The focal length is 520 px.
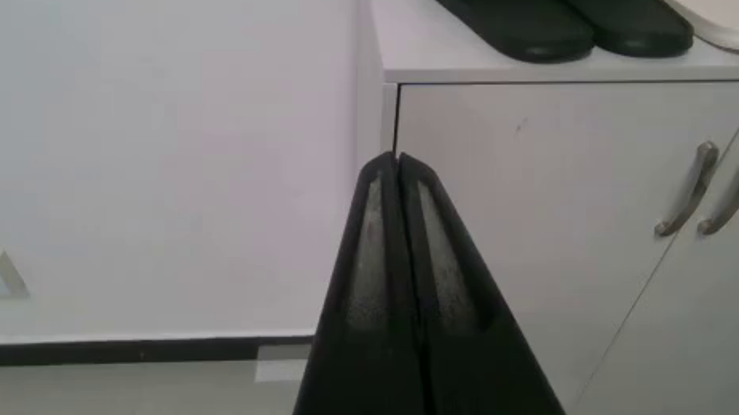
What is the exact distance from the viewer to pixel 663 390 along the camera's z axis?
0.704 metres

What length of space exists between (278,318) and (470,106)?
2.462ft

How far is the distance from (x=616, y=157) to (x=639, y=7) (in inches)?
4.56

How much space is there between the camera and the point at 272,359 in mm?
1074

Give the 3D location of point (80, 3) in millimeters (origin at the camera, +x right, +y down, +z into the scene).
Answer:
(-342, -241, 589)

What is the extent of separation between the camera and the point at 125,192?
772mm

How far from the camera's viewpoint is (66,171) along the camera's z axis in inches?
29.06

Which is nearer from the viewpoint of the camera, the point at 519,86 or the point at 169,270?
the point at 519,86

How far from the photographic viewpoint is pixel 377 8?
0.413m

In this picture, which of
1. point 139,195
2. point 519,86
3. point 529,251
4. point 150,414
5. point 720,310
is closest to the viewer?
point 519,86

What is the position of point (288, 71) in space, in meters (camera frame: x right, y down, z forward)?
(-0.107, -0.178, 0.667)

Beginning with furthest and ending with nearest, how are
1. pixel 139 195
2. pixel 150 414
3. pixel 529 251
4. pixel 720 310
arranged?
pixel 150 414, pixel 139 195, pixel 720 310, pixel 529 251

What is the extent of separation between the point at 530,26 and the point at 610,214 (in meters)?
0.193

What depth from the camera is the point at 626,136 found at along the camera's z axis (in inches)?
15.84

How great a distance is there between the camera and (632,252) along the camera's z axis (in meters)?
0.500

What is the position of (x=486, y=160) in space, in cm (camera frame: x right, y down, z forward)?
(8.9, -3.6, 40.1)

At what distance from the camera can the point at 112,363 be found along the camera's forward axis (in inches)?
40.94

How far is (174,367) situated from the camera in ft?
3.441

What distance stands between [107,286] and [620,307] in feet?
2.673

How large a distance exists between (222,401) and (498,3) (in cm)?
91.1

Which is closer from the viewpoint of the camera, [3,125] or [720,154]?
[720,154]

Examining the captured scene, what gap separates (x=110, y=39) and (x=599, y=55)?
1.814 feet

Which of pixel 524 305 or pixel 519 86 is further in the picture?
pixel 524 305
